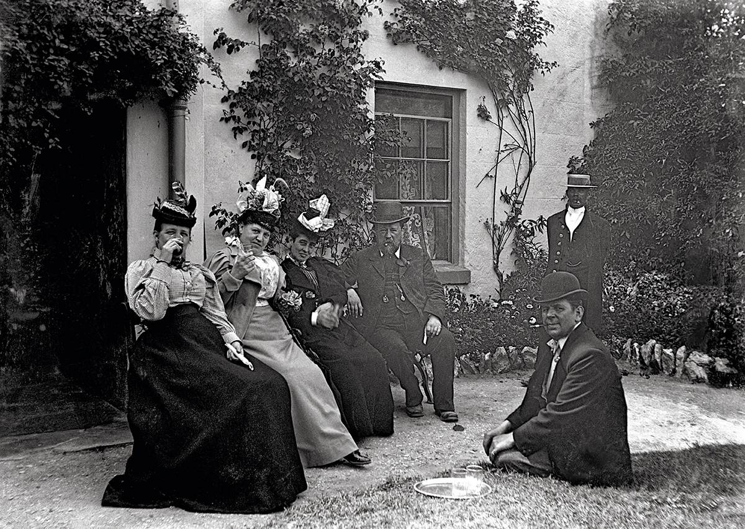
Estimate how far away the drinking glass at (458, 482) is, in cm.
414.5
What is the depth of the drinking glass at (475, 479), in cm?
421.5
